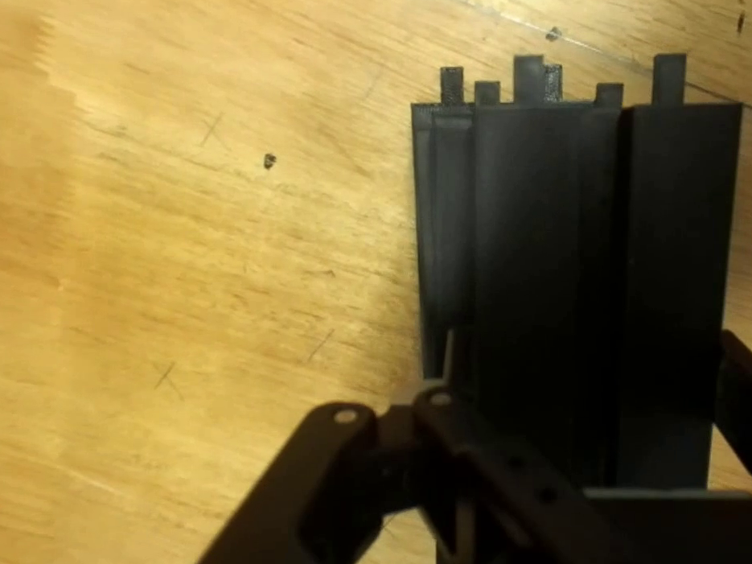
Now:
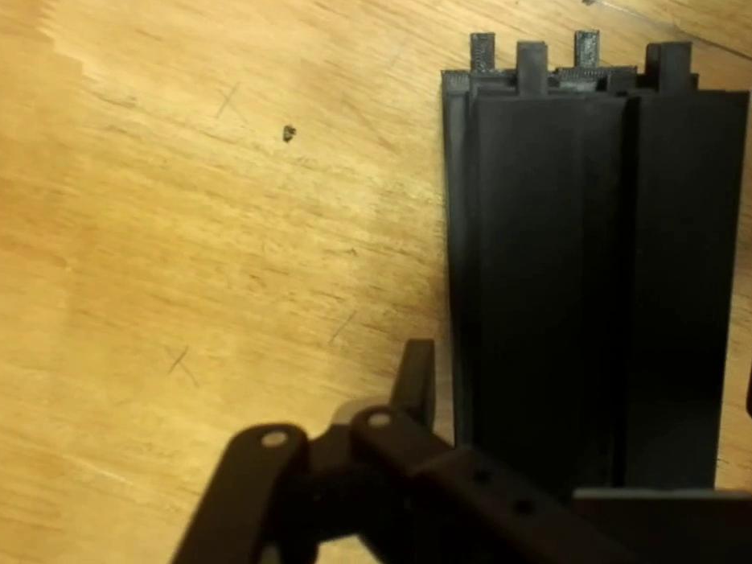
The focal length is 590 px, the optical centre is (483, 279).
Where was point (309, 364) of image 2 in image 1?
[289, 379]
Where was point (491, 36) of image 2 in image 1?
[459, 70]
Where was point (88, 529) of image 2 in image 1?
[79, 536]
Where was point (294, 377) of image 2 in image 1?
[275, 392]
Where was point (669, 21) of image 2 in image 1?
[628, 55]
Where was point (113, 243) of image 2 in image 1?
[103, 264]
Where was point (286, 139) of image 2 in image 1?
[267, 166]
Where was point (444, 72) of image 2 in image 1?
[414, 104]
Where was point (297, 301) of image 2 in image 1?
[278, 319]
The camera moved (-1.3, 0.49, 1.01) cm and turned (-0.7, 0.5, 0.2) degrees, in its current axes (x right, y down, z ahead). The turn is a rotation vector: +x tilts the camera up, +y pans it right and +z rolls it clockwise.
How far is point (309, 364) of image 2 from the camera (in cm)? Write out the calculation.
In image 1: (289, 379)
Lens distortion: small
Corrected for the turn = (289, 379) rotated by (0.7, -0.5, -0.2) degrees = (284, 373)
Parallax in x = 284 − 309 = -25 px
Pixels from centre = 284 − 483 = -199 px
Depth = (focal length × move right − pixels from centre × move ahead) ÷ parallax = (590 × (-1.3) − (-199) × 1.01) ÷ (-25) = (-767 − (-200.99)) ÷ (-25) = -566.01 ÷ (-25) = 22.6 cm
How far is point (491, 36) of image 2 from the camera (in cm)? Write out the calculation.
In image 1: (459, 70)
Lens distortion: small
Corrected for the turn = (459, 70) rotated by (0.7, -0.5, -0.2) degrees = (453, 62)
Parallax in x = 453 − 491 = -38 px
Pixels from centre = 453 − 483 = -30 px
Depth = (focal length × move right − pixels from centre × move ahead) ÷ parallax = (590 × (-1.3) − (-30) × 1.01) ÷ (-38) = (-767 − (-30.3)) ÷ (-38) = -736.7 ÷ (-38) = 19.4 cm
